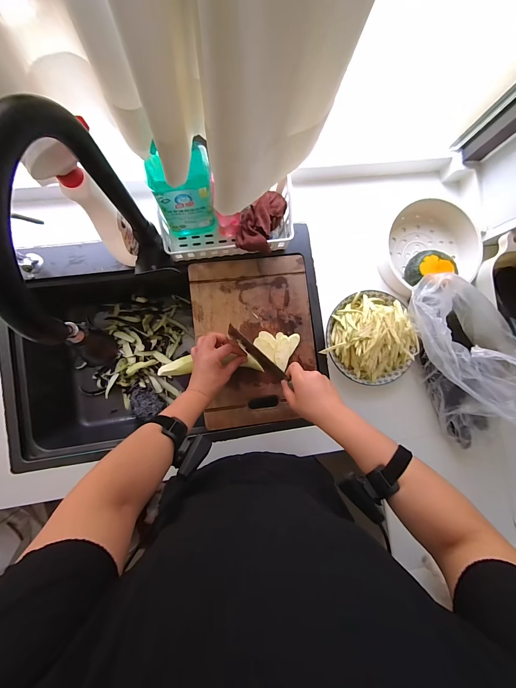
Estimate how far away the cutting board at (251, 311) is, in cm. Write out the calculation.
Endpoints: (245, 259), (264, 424)
True size ≈ 36.7 cm
Size in pixels = sqrt((264 - 245)^2 + (424 - 259)^2) = 166 px
Focal length ≈ 280 px
Depth = focal length * true size / size in pixels = 280 * 36.7 / 166 = 61.9 cm
